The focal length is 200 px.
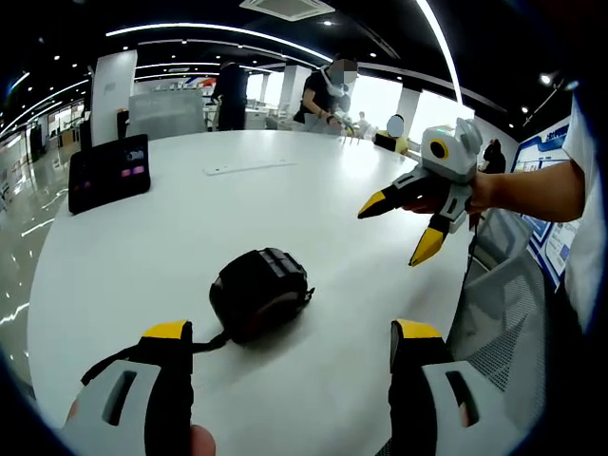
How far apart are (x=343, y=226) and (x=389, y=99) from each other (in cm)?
573.7

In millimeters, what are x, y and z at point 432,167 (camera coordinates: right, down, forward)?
(181, -85, 218)

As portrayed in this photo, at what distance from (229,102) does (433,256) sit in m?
2.235

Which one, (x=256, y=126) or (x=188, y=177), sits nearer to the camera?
(x=188, y=177)

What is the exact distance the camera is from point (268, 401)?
0.426ft

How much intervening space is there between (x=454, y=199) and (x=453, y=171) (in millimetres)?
35

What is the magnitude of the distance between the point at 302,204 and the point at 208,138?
27.70 inches

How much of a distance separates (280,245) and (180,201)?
0.227 meters

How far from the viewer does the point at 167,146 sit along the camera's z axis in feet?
2.130

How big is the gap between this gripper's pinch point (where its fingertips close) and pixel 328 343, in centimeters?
10.0

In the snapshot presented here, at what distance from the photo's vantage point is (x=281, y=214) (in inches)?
14.78

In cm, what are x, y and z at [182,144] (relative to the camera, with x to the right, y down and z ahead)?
(-48.4, -36.0, 68.4)

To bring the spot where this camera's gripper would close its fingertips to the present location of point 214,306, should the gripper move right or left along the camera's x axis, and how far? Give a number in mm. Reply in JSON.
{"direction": "left", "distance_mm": 74}

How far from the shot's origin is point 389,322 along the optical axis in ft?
0.718

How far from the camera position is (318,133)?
147.1 cm

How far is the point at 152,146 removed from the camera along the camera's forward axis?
649mm

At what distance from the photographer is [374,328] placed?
211 mm

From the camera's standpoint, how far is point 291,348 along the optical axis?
0.588ft

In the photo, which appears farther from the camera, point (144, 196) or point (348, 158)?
point (348, 158)

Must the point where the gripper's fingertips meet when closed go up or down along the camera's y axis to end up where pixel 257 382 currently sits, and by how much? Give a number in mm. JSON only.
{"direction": "down", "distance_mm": 80}

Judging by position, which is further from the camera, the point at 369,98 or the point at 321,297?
the point at 369,98

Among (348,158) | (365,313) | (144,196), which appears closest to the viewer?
(365,313)

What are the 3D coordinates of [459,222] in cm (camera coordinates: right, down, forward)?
(19.4, -1.0, 18.6)

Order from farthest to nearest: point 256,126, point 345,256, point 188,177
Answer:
point 256,126 → point 188,177 → point 345,256

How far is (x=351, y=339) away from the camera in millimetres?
196

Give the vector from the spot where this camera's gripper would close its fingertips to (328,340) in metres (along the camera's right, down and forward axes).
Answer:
(0.028, 0.060, 0.077)

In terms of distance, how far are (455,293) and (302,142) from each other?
3.215 feet
